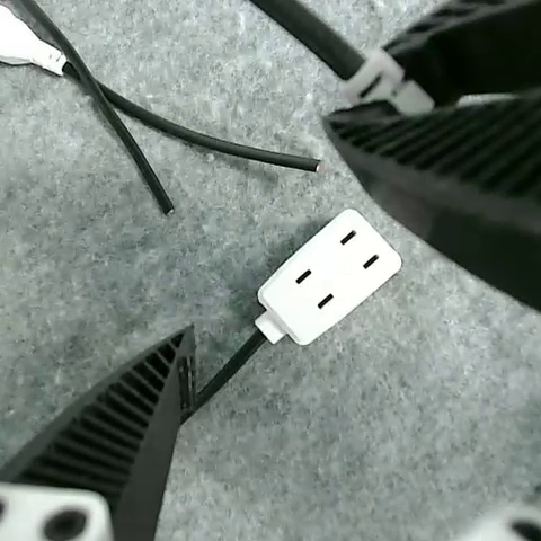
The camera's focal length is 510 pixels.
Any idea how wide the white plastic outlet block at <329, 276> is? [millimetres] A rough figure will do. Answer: 28 millimetres
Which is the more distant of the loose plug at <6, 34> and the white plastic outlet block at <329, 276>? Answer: the loose plug
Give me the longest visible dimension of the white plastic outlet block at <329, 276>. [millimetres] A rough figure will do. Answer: 55 millimetres
